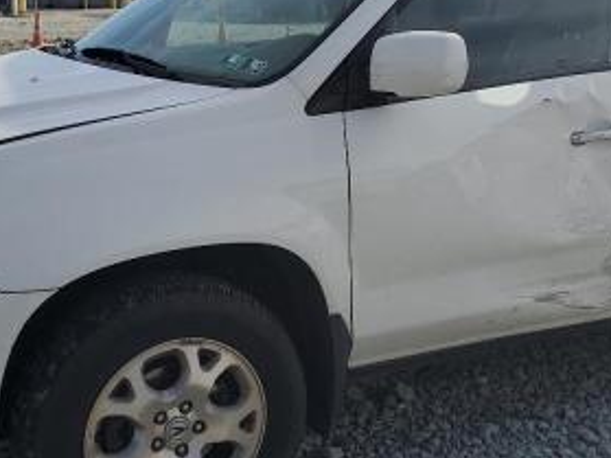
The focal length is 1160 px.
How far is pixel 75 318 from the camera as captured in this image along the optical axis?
294 cm

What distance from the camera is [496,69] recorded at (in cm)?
350

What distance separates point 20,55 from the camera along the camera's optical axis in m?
4.20

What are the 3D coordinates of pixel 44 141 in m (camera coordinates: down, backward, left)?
(-0.22, -2.93, 0.65)

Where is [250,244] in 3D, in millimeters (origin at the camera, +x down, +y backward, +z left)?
(41, -3098, 145)

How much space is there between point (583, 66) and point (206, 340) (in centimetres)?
151

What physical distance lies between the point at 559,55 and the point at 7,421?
6.49ft

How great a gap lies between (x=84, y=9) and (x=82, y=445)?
41506mm

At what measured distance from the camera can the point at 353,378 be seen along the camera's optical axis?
342 centimetres

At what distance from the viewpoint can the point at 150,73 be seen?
3518 millimetres

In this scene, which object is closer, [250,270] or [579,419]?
[250,270]

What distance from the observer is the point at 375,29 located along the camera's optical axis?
10.9 ft

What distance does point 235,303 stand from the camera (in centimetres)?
308

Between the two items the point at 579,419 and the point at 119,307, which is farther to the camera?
the point at 579,419

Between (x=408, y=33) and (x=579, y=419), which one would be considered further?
(x=579, y=419)

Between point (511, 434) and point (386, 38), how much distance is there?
1.54 meters

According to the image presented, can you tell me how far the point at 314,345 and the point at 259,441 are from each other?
33cm

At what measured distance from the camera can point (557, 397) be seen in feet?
14.0

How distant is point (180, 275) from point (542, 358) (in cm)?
206

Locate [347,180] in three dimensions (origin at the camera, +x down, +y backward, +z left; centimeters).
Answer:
(-13, -321, -12)

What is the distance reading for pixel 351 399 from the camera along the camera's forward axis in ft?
14.0
